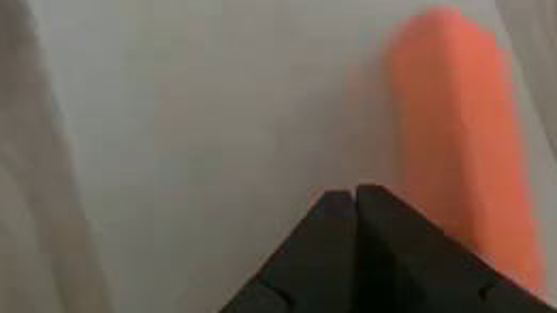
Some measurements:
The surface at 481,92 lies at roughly 12.0 cm from the camera.
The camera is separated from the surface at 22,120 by 10.9 cm.
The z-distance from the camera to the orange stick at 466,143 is 11.5 cm.
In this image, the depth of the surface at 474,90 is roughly 12.0 cm.
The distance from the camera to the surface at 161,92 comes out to 11.6 cm.
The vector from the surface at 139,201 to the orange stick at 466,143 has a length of 5.4 cm.
